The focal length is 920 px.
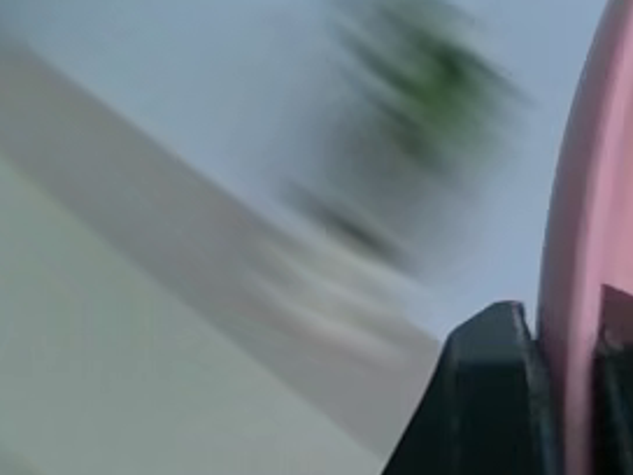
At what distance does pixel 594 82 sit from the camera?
0.082 metres

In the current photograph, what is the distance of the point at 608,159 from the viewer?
7.8cm

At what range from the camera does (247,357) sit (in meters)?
0.665

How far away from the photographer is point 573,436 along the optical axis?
73mm

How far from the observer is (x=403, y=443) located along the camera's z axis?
0.238 ft

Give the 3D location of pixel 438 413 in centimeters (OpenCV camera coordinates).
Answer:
(1.0, 1.4, 7.3)

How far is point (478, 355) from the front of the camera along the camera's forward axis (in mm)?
77

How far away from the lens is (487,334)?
0.081 m

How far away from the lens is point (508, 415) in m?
0.069

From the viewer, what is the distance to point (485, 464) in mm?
66

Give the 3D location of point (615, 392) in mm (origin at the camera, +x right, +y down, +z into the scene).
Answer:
(24, 12, 70)
